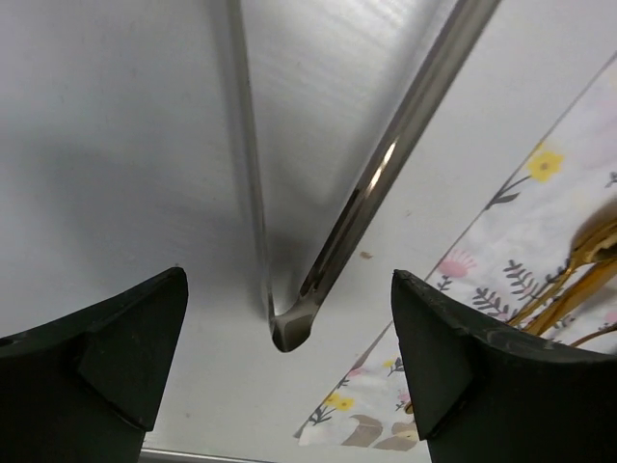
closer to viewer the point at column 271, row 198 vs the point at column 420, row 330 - The point at column 420, row 330.
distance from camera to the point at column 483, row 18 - 14 cm.
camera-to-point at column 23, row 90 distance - 13 cm.
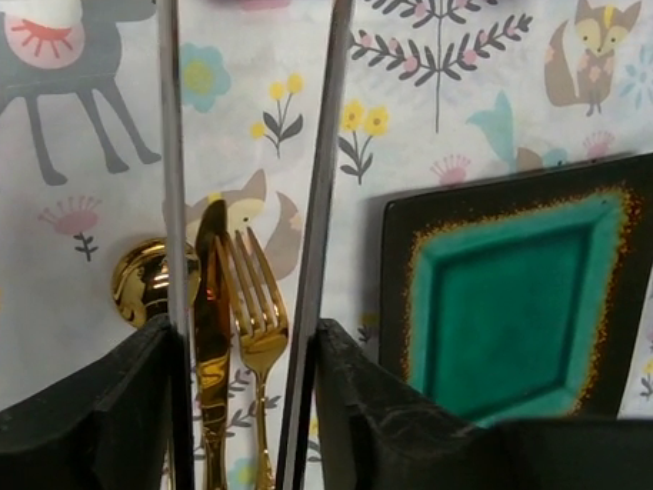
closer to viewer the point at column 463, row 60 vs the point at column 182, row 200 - The point at column 182, row 200.
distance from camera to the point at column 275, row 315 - 26 cm.
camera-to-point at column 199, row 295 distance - 26 cm.
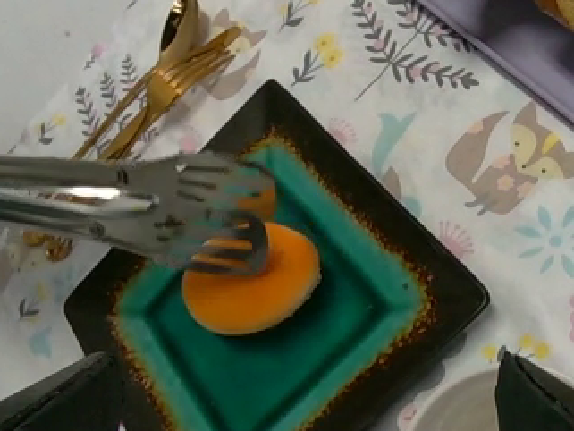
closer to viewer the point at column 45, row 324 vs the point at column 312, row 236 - The point at column 312, row 236.
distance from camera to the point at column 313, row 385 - 37 cm.
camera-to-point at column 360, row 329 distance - 37 cm.
